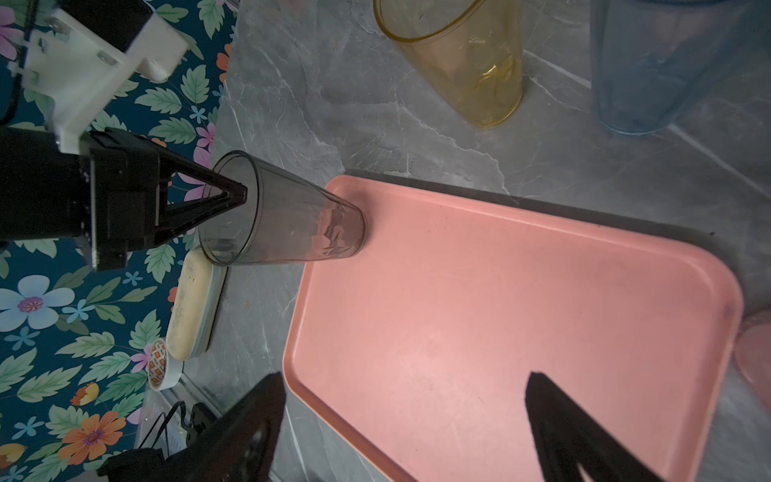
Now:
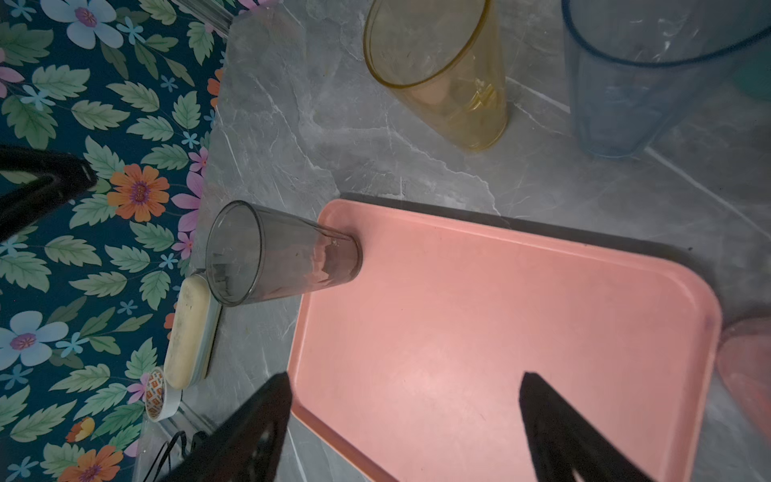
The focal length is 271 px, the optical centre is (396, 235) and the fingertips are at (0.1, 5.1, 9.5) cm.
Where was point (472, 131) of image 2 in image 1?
[484, 103]
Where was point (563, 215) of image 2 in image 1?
[576, 196]
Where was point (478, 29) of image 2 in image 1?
out of view
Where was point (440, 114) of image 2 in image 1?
[452, 82]
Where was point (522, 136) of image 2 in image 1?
[537, 112]
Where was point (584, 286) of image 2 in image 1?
[594, 270]
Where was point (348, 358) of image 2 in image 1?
[347, 335]
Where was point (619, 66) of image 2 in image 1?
[655, 7]
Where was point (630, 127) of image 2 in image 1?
[654, 98]
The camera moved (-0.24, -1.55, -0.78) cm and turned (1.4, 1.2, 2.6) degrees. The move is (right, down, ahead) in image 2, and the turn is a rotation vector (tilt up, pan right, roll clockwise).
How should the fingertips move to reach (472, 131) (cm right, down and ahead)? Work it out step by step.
Match in image 1: (484, 103)
Lens distortion: small
With the camera's turn undone = (484, 103) rotated by (-1.4, -1.2, -2.6) degrees = (471, 108)
Parallax in y = 108 - 131 = -23 px
Pixels from centre = 108 - 235 = -127 px
Depth = (focal length × move down - pixels from centre × move ahead) / parallax = (271 × (-1.55) - (-127) × (-0.78)) / (-23) = (-420.05 - 99.06) / (-23) = -519.11 / (-23) = 22.6 cm
Right of the camera ≈ 6.2 cm
Down from the camera ≈ -8.1 cm
From the fingertips = (right, down, depth) - fingertips = (6.2, -8.1, 22.6) - (0.1, 5.1, 9.5) = (6.1, -13.2, 13.1) cm
Is that point where the fingertips would close? no
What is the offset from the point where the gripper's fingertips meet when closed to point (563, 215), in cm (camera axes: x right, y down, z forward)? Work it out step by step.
Match in image 1: (576, 196)
Lens distortion: small
With the camera's turn undone = (576, 196) rotated by (-1.4, -1.2, -2.6) degrees = (566, 195)
Parallax in y = 195 - 215 = -20 px
Pixels from centre = 195 - 235 = -40 px
Depth = (focal length × move down - pixels from centre × move ahead) / parallax = (271 × (-1.55) - (-40) × (-0.78)) / (-20) = (-420.05 - 31.2) / (-20) = -451.25 / (-20) = 22.6 cm
Right of the camera ≈ 13.8 cm
Down from the camera ≈ -1.5 cm
From the fingertips = (right, down, depth) - fingertips = (13.8, -1.5, 22.6) - (0.1, 5.1, 9.5) = (13.7, -6.6, 13.1) cm
Is that point where the fingertips would close? no
